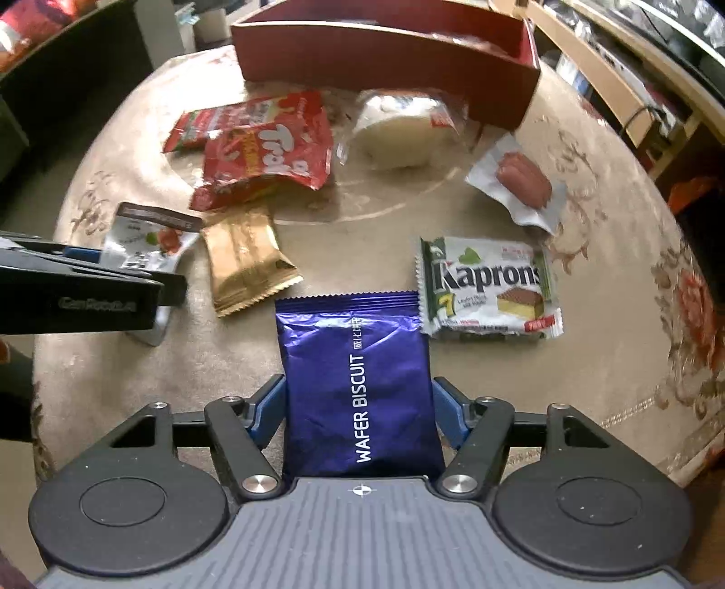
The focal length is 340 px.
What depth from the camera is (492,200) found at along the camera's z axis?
0.700ft

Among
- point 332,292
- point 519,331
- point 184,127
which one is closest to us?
point 519,331

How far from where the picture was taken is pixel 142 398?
0.153m

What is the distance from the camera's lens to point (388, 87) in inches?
9.83

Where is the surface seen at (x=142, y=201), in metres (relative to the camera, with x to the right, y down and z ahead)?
(-0.169, -0.081, 0.212)

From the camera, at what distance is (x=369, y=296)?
153 mm

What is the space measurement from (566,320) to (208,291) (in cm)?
21.3

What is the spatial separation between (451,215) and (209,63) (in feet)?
1.183

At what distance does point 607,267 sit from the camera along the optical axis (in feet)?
0.633

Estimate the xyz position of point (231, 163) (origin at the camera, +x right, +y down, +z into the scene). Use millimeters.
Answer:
(-88, -96, 201)

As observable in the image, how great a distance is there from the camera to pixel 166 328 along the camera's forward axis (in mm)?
170

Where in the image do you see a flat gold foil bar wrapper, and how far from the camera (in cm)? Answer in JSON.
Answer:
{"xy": [247, 263], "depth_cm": 17.6}

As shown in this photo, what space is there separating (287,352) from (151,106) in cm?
34.2

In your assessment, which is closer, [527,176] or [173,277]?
[173,277]

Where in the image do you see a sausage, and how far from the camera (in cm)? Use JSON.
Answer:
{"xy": [519, 185], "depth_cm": 18.7}

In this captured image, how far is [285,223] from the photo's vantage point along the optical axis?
0.202m

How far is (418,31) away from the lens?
31.0 cm

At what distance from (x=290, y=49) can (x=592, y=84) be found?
1.586 ft

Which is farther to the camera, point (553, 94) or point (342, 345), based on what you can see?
point (553, 94)
